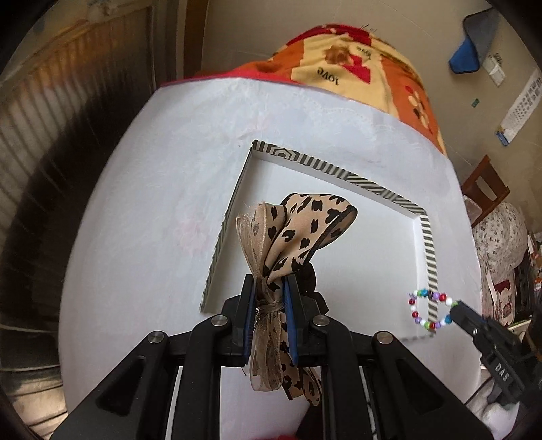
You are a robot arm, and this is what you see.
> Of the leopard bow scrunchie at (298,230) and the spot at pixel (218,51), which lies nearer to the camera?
The leopard bow scrunchie at (298,230)
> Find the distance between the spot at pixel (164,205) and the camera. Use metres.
0.226 metres
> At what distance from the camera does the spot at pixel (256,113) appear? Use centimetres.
29.4 centimetres
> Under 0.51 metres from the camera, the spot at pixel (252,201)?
Yes
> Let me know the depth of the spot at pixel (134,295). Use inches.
7.0 inches
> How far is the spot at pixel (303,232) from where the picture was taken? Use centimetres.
10.8 centimetres
